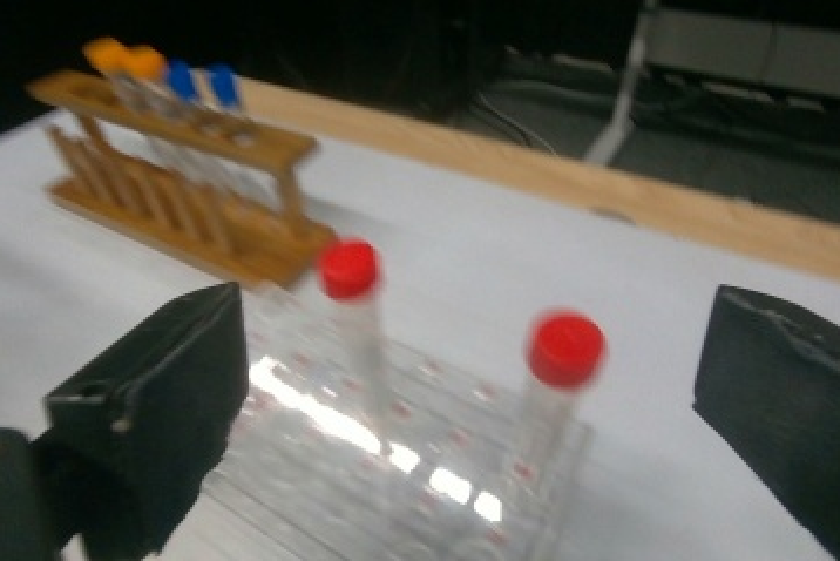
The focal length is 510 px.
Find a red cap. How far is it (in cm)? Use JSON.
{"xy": [566, 343], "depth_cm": 14.0}
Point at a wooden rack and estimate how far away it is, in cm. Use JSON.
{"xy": [256, 242], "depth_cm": 35.0}
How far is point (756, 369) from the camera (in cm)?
7.7
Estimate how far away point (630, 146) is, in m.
1.635
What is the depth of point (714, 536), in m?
0.222
